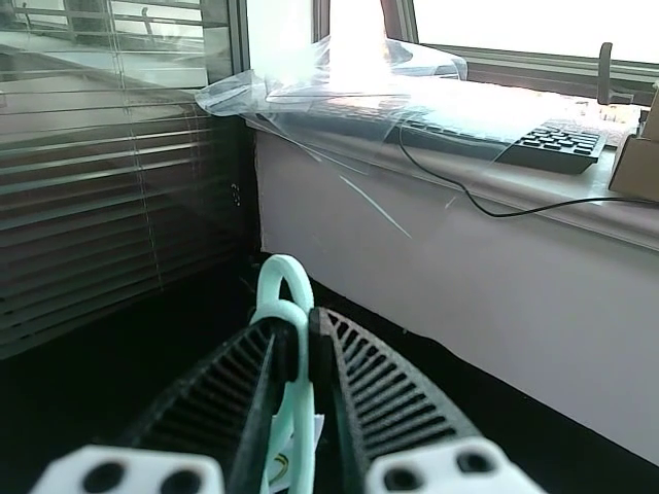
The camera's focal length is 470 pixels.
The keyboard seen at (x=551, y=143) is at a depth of 48.6 centimetres.
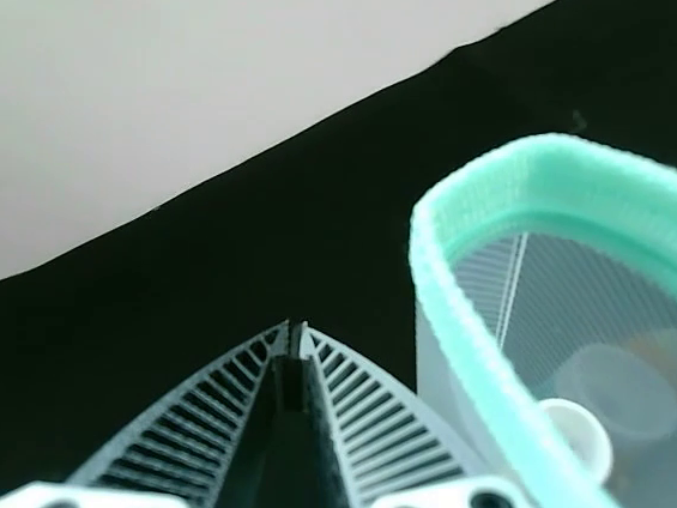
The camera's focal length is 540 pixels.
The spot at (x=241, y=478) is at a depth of 10.0 centimetres.
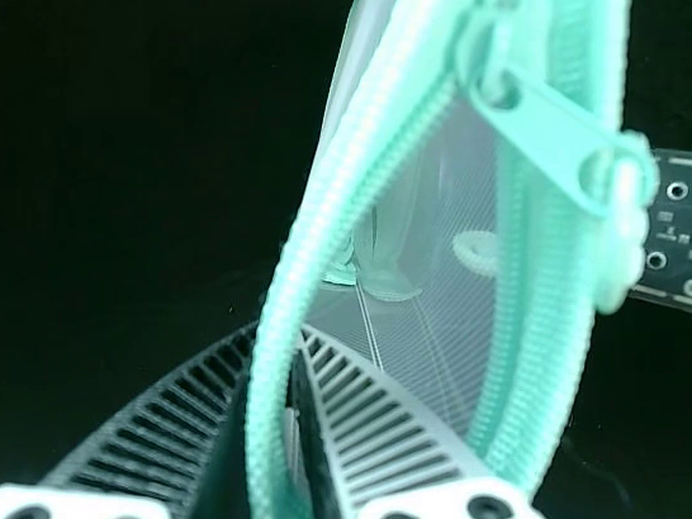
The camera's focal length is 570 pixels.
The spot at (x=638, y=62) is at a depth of 24.2 centimetres.
